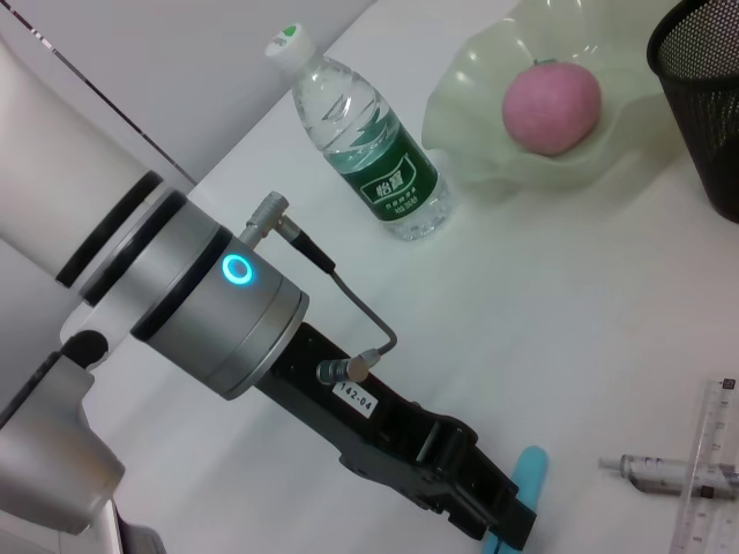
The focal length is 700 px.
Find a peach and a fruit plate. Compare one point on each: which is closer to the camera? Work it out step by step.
Peach: at (551, 106), depth ≈ 47.2 cm
Fruit plate: at (473, 146), depth ≈ 52.4 cm
Depths: 47.2 < 52.4
Closer: peach
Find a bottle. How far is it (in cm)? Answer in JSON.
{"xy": [364, 146], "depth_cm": 48.6}
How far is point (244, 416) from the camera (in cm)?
53.6
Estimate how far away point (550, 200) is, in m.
0.488
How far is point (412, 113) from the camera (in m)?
0.677
